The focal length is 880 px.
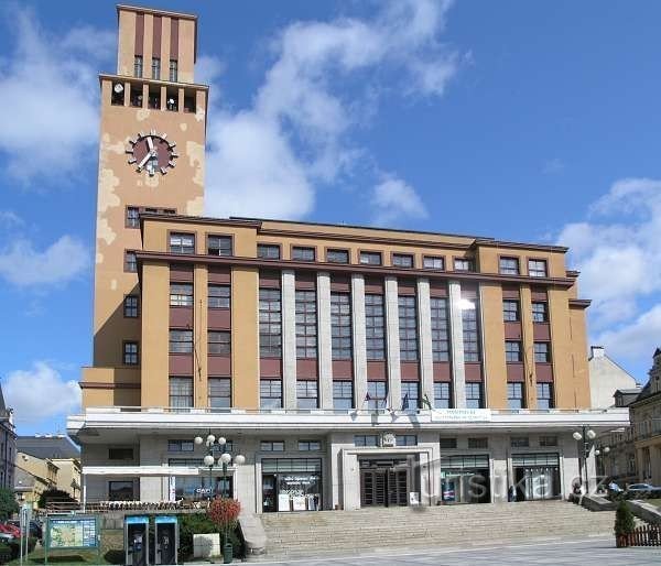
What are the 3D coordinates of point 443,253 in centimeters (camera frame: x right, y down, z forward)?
(814, -210, 6322)

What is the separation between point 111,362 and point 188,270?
36.4 feet

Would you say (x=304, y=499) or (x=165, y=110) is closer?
(x=304, y=499)

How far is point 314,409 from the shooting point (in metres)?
55.1

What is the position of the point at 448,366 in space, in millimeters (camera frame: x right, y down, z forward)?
(8068, 5667, 59750)

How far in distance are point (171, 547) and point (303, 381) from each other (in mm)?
20209

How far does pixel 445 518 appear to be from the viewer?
4784 centimetres

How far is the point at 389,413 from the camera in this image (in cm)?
5525

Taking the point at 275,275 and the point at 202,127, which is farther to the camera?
the point at 202,127

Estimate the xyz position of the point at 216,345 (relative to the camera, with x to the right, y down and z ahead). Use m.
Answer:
(-7.20, 3.93, 55.38)

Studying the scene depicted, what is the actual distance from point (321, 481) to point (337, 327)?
1013 centimetres

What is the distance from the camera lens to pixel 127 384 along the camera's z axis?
58.5 m

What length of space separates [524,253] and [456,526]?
2477 centimetres

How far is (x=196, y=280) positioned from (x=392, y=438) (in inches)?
630

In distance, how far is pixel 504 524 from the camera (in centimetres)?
4675

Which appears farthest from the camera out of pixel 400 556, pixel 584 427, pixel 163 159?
pixel 163 159

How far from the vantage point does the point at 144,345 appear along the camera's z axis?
5378cm

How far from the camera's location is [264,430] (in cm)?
5278

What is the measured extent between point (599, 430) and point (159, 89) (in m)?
41.9

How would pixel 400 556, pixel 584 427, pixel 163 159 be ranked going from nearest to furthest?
pixel 400 556 → pixel 584 427 → pixel 163 159

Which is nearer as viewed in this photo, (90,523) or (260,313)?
(90,523)

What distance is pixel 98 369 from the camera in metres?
58.4

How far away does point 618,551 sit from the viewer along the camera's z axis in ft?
111
